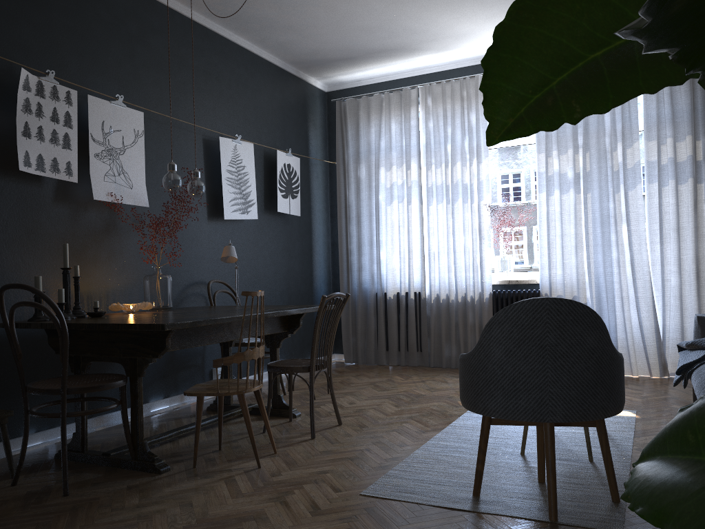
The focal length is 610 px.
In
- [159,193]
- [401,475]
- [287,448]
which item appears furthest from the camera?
[159,193]

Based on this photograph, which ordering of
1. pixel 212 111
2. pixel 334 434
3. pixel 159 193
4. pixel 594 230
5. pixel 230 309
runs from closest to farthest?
pixel 334 434 < pixel 230 309 < pixel 159 193 < pixel 212 111 < pixel 594 230

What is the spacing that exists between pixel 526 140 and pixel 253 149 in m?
2.64

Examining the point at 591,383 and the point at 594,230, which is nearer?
the point at 591,383

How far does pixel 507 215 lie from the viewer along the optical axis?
605 centimetres

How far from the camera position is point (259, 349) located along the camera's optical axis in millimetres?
3030

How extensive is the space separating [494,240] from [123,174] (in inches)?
136

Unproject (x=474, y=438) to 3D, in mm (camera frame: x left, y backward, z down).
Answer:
(-664, -3336, 897)

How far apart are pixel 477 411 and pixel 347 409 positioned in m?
1.92

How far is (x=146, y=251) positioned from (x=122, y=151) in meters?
0.70

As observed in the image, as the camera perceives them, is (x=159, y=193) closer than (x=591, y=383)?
No

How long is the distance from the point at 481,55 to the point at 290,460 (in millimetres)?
4418

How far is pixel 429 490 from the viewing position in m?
2.54

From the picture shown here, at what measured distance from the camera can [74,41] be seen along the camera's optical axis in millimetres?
3766

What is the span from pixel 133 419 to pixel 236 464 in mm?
547

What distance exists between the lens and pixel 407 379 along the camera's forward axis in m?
5.31

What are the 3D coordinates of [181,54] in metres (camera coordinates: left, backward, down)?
(1.30, -4.63, -1.67)

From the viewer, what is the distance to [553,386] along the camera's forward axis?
2.20 meters

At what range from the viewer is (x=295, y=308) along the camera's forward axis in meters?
3.66

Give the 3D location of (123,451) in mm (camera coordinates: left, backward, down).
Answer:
(1166, -3109, 902)

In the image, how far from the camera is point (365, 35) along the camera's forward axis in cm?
530

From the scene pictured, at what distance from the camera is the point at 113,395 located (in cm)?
395
